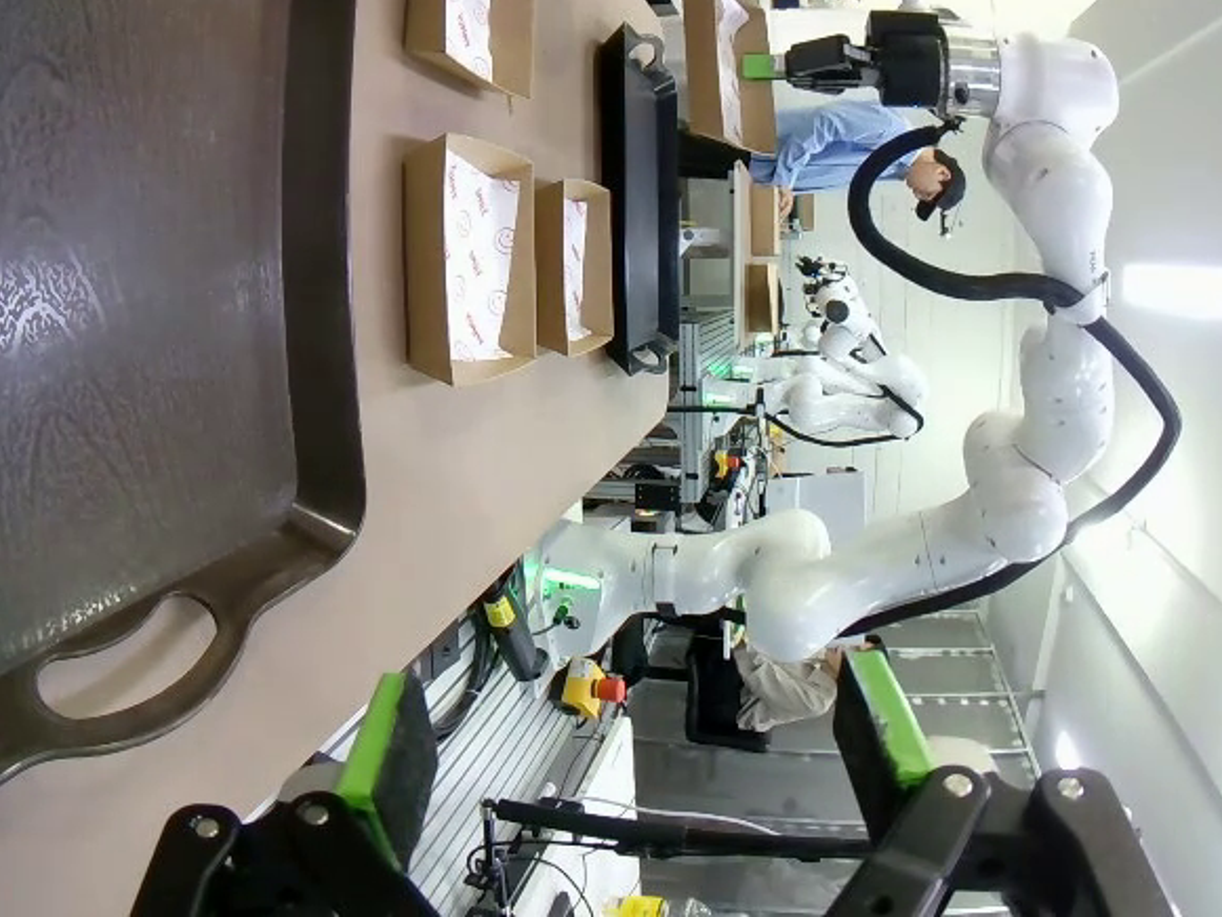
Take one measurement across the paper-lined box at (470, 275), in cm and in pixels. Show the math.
Actual size ≈ 15.7 cm
Edge pixels: (467, 137), (473, 383)
Apparent size = √((473 - 467)² + (383 - 137)²) = 246 px
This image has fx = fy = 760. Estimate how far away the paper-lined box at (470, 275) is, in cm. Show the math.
Distance from the camera = focal length × actual size / apparent size = 760 × 15.7 / 246 = 48.5 cm
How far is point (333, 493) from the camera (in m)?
0.333
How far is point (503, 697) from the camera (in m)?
0.915
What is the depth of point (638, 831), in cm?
67.8
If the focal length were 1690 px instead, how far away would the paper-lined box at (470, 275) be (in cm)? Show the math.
Distance from the camera = focal length × actual size / apparent size = 1690 × 15.7 / 246 = 107.9 cm
